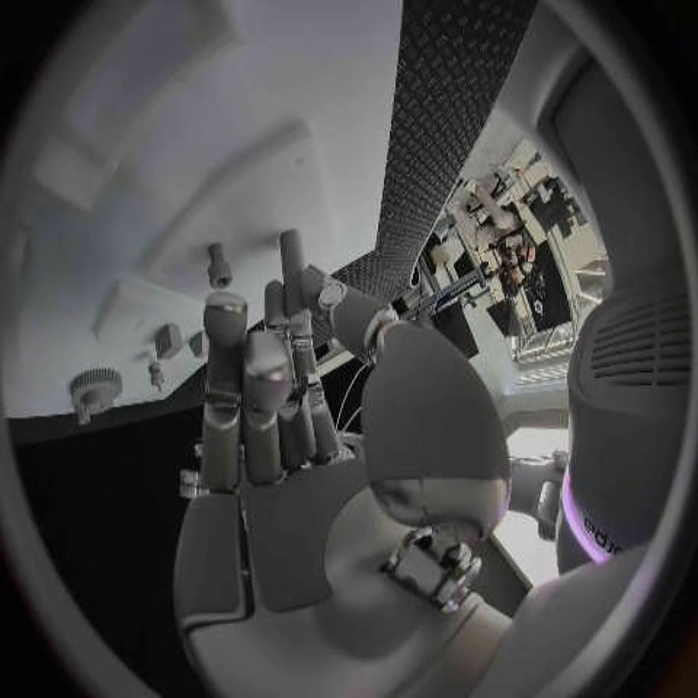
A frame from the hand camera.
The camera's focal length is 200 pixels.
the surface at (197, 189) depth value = 6 cm
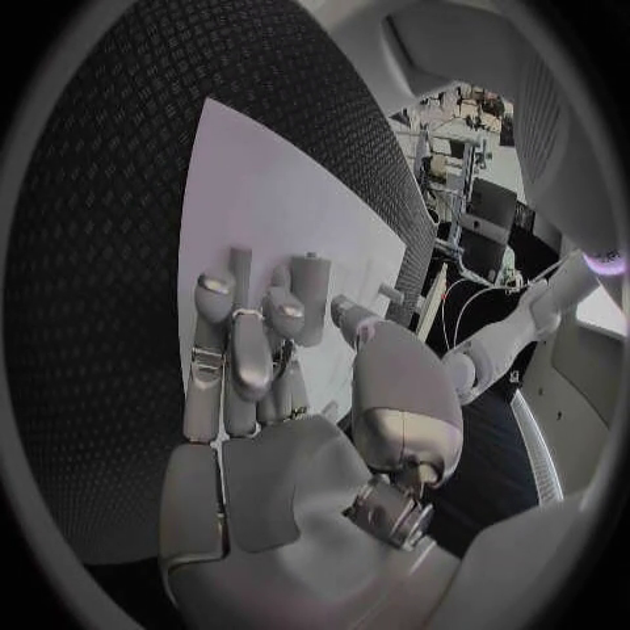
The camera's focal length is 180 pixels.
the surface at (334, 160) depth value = 14 cm
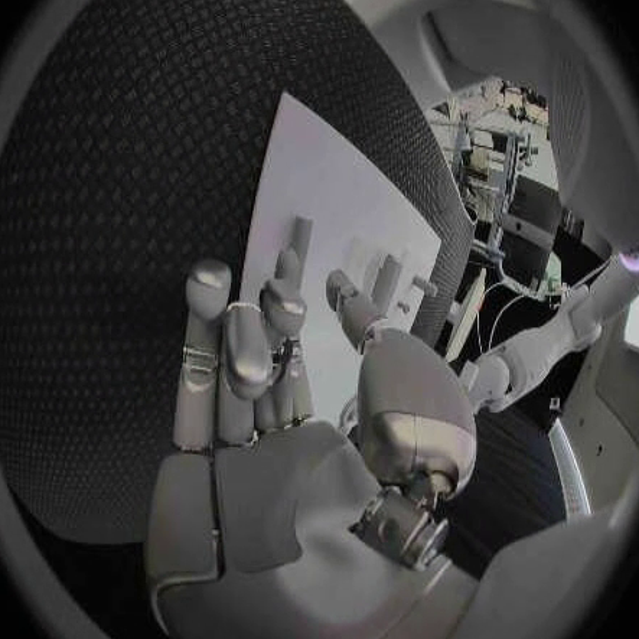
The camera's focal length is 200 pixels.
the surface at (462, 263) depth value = 55 cm
